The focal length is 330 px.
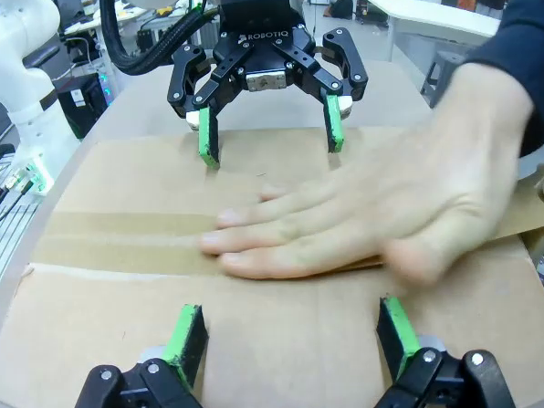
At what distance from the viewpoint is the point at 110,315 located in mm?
148

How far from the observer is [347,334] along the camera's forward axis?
0.140 metres

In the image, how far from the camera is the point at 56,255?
0.175m

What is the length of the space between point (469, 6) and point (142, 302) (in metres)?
4.451

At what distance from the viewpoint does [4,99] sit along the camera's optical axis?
450 millimetres

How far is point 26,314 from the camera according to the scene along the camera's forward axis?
0.144 metres

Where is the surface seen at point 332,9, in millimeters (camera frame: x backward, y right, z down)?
(-3596, 745, -2431)

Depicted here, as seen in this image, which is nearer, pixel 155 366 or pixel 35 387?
pixel 155 366

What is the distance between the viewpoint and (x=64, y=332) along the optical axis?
5.45 inches

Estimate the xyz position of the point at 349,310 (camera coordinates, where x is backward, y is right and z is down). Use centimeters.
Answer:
(-14.8, 3.6, 5.0)

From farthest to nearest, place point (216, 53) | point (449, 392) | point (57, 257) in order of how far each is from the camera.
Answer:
point (216, 53)
point (57, 257)
point (449, 392)

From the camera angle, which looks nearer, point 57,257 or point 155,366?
point 155,366

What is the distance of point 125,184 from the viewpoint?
218mm

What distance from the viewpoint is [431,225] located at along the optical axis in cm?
13.5

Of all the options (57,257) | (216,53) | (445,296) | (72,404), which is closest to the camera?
(72,404)

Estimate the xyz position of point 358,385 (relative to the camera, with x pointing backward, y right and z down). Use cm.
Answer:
(-12.2, 3.6, 7.7)

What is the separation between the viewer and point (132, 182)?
220mm

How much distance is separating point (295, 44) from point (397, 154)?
0.459ft

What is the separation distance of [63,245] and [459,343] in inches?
9.11

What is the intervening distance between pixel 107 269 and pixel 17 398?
0.092 metres

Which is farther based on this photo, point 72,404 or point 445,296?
point 445,296

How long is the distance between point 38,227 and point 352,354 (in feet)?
1.333

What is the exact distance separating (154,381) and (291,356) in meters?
0.065
